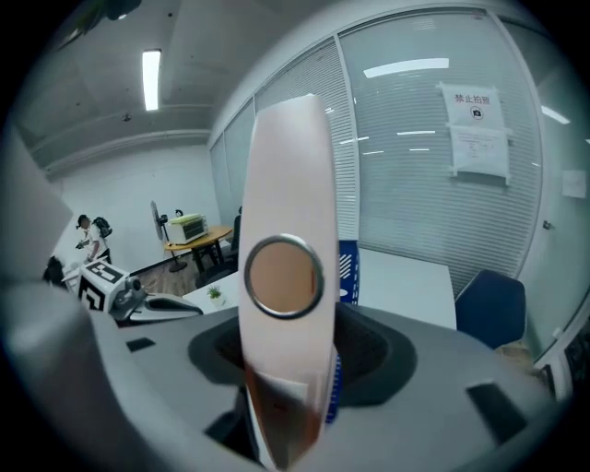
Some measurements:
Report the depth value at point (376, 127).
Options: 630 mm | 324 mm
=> 630 mm
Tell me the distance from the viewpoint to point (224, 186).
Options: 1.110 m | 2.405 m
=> 2.405 m
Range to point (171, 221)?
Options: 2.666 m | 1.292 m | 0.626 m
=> 1.292 m
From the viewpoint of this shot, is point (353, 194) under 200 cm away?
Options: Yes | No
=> Yes
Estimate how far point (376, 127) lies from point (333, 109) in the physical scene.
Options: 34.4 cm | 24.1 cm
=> 34.4 cm
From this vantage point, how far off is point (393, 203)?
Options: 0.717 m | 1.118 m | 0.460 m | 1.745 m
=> 0.717 m
